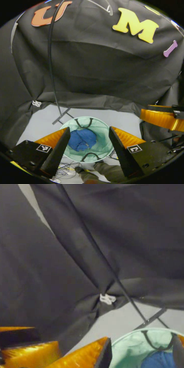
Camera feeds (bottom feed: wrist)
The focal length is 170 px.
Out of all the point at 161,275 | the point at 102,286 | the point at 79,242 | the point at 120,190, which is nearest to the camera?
the point at 120,190

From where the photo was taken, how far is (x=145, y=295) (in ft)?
2.75

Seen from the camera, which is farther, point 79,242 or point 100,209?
point 79,242

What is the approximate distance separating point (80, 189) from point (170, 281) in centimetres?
67.6

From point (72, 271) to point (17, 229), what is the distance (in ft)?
1.43

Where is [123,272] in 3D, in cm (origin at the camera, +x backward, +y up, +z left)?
(-94.3, 2.4, -18.4)

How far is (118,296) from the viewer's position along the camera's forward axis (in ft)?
3.18

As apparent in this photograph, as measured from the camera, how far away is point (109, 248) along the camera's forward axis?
2.691 ft

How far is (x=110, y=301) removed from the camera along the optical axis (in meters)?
0.95

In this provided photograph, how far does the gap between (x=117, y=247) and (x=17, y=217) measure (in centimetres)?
55.9

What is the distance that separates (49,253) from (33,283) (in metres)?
0.22

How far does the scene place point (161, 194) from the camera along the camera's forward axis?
0.44m

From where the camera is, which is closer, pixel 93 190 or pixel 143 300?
pixel 93 190

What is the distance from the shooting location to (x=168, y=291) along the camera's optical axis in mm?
781

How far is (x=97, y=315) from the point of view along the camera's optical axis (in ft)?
3.25

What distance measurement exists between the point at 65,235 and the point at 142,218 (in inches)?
18.88

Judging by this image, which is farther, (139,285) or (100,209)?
(139,285)

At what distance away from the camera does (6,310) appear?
99.5cm

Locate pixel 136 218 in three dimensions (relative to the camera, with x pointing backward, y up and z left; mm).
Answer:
(-582, 254, -163)

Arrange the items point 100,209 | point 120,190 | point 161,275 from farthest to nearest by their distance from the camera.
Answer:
point 161,275 > point 100,209 > point 120,190

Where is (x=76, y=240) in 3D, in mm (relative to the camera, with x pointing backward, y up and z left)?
(-904, 224, 97)

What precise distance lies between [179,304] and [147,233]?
1.444 feet

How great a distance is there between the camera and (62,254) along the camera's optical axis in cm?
92.7
